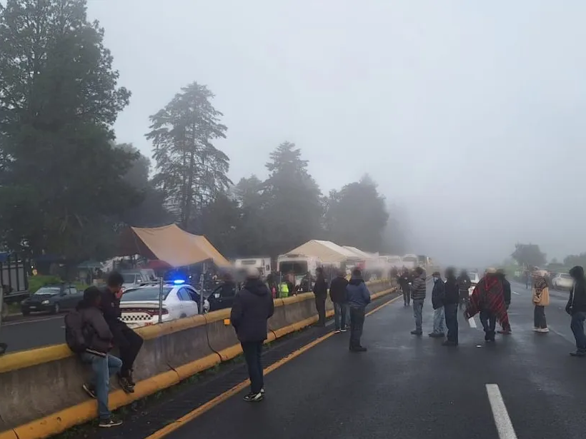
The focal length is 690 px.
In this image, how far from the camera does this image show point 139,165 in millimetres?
72969

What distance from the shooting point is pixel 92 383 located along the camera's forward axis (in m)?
8.13

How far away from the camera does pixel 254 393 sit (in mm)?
9226

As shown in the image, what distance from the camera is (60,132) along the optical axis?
4313 centimetres

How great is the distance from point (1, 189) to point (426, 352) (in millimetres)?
33341

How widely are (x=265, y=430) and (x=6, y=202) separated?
37.0m

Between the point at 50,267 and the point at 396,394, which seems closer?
the point at 396,394

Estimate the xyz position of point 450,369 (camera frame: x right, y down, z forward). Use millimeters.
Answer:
(2733, 2603, 11856)

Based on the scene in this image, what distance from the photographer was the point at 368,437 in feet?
23.8

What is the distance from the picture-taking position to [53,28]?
4587 centimetres

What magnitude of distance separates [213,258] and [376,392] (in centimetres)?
2554

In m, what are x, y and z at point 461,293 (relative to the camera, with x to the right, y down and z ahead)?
(5.57, 2.44, 22.62)

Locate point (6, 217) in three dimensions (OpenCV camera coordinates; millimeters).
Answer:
(-17321, -128, 41636)

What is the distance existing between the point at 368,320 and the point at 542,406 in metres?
14.1

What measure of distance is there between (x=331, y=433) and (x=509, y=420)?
2.15 metres

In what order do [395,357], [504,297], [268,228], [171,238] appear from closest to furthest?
[395,357] < [504,297] < [171,238] < [268,228]

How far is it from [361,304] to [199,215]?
51.6m

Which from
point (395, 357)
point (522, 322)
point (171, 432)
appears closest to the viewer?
point (171, 432)

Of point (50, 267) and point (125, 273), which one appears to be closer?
point (125, 273)

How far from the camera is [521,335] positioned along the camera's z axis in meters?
17.4

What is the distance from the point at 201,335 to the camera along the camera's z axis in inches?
467

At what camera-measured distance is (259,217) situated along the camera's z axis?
73.7 metres

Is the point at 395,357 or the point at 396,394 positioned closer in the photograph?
the point at 396,394
